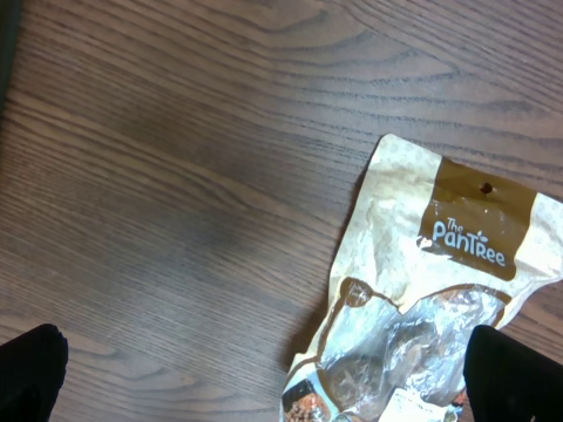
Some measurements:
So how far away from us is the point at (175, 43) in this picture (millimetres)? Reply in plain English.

The depth is 239 mm.

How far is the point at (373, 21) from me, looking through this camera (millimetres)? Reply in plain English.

240 mm.

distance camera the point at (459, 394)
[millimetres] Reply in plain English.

Depth: 91 mm.

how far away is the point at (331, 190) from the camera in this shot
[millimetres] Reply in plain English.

Somewhere near 266 mm.

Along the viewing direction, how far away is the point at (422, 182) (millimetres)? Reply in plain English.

Maybe 259 mm.

